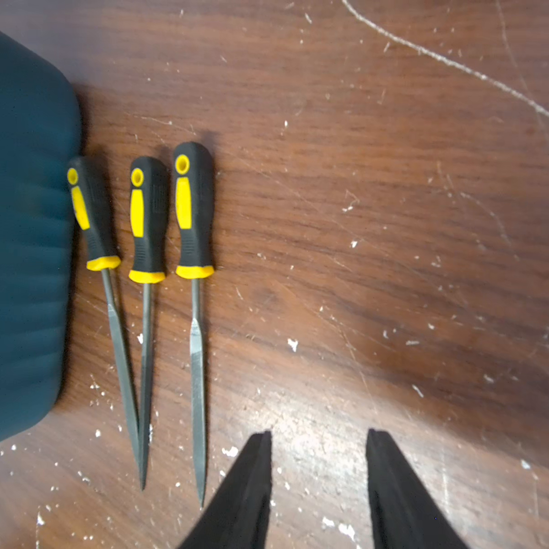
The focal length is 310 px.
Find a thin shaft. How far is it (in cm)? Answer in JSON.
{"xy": [198, 416], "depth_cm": 16.4}
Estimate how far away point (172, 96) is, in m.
0.176
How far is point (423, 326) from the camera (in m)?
0.125
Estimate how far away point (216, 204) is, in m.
0.164
